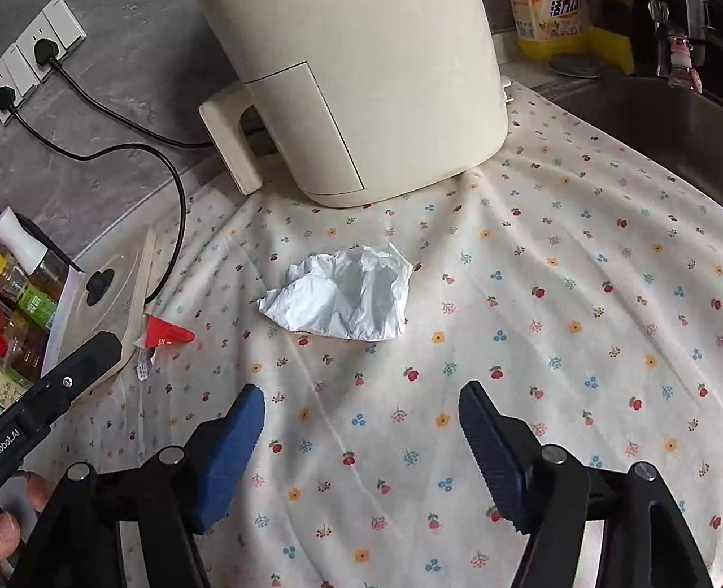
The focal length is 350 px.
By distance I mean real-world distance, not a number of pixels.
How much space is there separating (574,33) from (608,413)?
0.517m

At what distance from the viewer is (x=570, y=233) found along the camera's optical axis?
19.9cm

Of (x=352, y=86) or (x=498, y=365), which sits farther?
(x=352, y=86)

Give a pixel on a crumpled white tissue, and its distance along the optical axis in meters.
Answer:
(345, 293), 0.210 meters

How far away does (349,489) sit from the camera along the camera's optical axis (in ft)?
0.511

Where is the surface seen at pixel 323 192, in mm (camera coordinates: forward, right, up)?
(271, -30, 82)

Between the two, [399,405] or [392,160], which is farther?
[392,160]

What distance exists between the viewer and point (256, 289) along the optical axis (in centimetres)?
26.7

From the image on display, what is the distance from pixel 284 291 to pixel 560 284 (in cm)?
17.2

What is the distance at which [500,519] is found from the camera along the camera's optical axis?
0.123m

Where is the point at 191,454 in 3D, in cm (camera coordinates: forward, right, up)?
(7.3, -4.3, -4.0)

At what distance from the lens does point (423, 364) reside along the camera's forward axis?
184 millimetres

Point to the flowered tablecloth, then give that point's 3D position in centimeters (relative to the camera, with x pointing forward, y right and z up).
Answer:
[557, 304], at (17.5, 11.2, -0.6)

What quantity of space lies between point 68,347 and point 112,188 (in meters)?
0.229

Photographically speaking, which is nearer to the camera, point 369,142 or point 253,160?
point 369,142

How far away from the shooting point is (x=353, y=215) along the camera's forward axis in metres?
0.276

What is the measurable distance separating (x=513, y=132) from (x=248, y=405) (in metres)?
0.308

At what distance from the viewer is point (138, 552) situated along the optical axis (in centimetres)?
15.7

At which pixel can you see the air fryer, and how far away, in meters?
[354, 50], 0.177 meters

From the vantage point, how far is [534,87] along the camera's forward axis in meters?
0.335
